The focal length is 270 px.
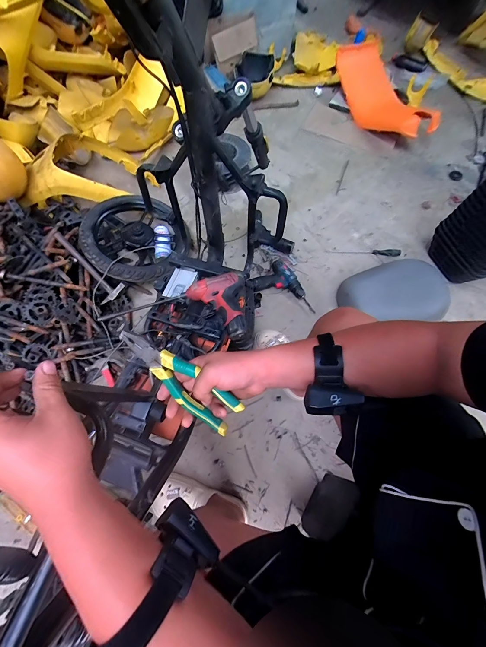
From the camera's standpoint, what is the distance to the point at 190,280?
0.74 metres

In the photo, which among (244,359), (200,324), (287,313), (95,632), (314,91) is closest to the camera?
(95,632)

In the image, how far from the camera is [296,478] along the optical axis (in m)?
0.81

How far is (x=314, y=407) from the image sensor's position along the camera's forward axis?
33.3 cm

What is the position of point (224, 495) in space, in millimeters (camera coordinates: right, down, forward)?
(-51, 476, 751)

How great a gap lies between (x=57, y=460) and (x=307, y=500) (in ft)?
2.49

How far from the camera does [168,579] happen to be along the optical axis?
22.1cm

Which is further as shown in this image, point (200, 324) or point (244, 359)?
point (200, 324)

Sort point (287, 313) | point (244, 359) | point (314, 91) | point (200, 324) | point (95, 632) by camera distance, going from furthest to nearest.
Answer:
point (314, 91) > point (287, 313) > point (200, 324) > point (244, 359) > point (95, 632)

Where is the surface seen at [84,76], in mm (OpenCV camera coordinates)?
(-725, -1127, 1240)

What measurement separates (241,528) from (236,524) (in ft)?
0.04

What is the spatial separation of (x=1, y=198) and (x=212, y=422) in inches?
44.76

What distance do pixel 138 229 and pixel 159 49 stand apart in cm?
71.7

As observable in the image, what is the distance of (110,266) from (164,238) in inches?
9.74

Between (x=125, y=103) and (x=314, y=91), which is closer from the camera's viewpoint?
(x=125, y=103)

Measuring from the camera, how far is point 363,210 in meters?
1.18

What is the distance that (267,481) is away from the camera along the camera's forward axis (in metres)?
0.80

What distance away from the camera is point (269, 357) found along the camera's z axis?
366 millimetres

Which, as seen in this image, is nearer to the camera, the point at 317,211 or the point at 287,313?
the point at 287,313

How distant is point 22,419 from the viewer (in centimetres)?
22.9

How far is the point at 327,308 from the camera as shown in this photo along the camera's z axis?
1.03m

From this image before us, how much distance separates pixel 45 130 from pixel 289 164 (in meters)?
1.11

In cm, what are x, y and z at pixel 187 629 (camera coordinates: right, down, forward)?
(-4.2, 23.4, 20.7)
